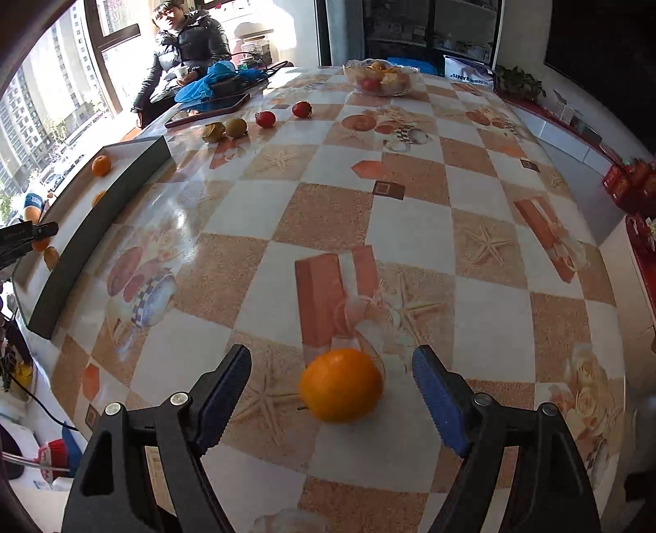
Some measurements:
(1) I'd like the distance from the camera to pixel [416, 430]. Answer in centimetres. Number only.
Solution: 10.6
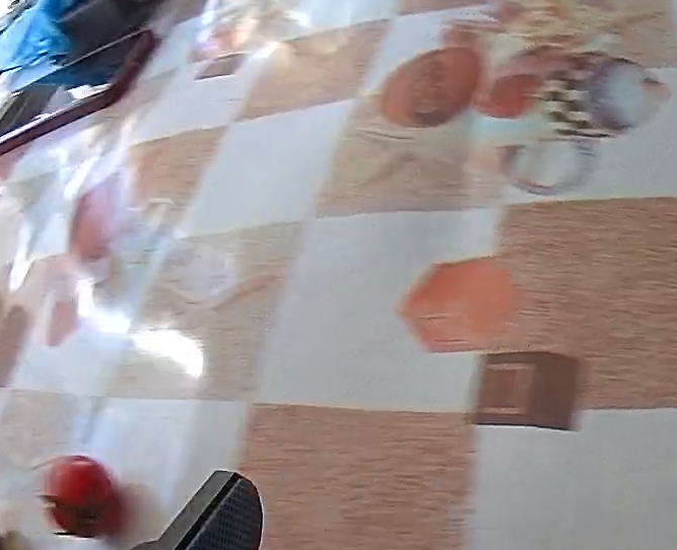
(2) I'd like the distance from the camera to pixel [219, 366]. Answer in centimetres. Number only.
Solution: 18.5
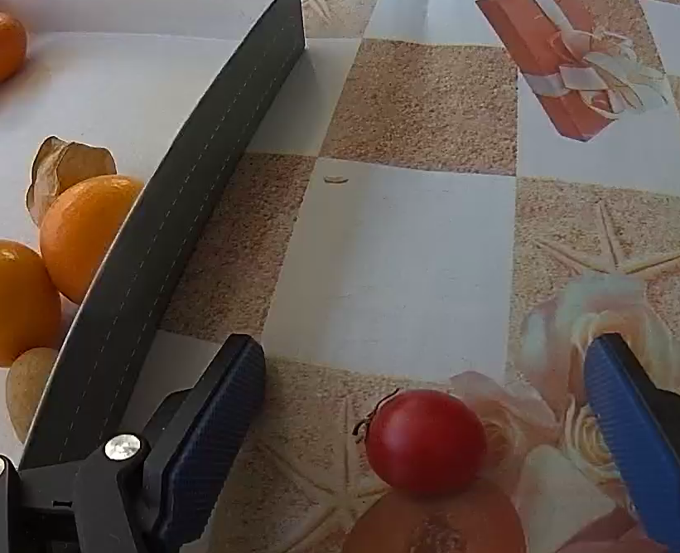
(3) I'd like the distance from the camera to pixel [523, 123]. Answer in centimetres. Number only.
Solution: 15.4
